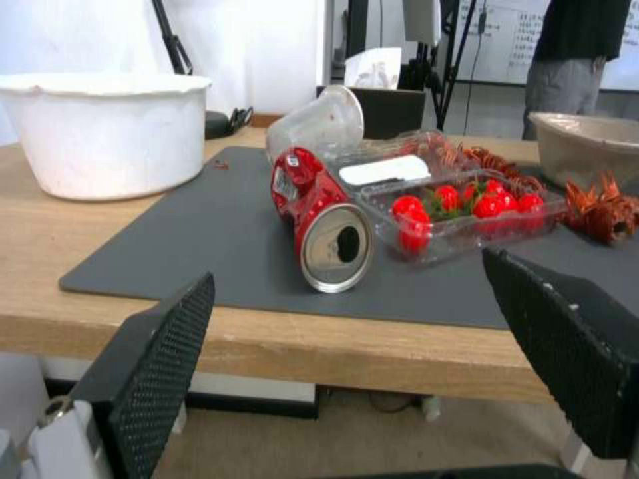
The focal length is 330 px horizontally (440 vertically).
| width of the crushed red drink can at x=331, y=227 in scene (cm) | 4.4 |
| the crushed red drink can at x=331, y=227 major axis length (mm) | 133 |
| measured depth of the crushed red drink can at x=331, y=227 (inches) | 8.7 |
